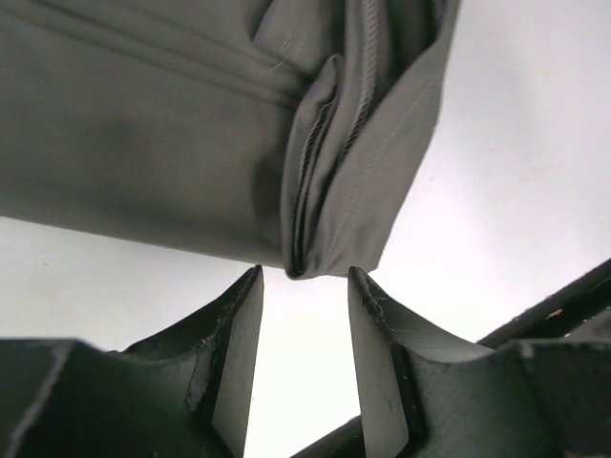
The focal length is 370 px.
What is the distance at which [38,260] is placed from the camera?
174 millimetres

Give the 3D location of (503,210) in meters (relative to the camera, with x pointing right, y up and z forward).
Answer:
(0.132, 0.015, 0.250)

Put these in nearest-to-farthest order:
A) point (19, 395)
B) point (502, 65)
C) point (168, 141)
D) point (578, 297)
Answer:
1. point (19, 395)
2. point (168, 141)
3. point (502, 65)
4. point (578, 297)

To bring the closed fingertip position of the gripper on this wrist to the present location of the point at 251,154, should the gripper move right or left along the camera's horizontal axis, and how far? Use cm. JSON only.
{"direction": "left", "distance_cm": 2.6}

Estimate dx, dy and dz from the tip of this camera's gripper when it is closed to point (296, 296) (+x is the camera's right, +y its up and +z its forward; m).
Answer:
(-0.005, -0.020, 0.071)

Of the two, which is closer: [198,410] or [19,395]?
[19,395]

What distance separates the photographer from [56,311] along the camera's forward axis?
0.598 feet

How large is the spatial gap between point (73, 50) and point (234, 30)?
2.54 inches

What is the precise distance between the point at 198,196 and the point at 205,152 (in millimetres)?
21

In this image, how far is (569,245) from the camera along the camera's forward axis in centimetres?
27.8

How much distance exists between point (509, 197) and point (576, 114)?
70mm

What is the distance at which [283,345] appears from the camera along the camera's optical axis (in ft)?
0.745

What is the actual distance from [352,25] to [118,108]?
0.108 meters

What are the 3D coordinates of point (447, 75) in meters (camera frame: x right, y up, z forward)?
(0.079, 0.089, 0.212)

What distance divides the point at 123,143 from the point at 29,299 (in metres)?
0.091

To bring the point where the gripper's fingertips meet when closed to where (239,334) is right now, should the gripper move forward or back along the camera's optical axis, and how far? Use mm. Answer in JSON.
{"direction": "back", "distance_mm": 50}

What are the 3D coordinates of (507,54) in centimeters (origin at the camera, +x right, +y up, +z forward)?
(11.8, 10.5, 21.9)

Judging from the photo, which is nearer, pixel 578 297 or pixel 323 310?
pixel 323 310

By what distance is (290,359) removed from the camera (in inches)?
9.11

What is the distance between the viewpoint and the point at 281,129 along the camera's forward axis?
18.4 centimetres

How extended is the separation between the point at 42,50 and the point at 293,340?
7.32 inches

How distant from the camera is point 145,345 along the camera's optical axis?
0.075m

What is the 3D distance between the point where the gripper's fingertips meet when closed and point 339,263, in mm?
55

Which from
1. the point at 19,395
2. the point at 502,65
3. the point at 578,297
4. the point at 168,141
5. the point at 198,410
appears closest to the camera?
the point at 19,395

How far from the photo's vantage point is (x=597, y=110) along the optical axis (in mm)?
250

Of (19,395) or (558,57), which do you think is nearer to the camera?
(19,395)

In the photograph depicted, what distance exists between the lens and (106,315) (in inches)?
7.49
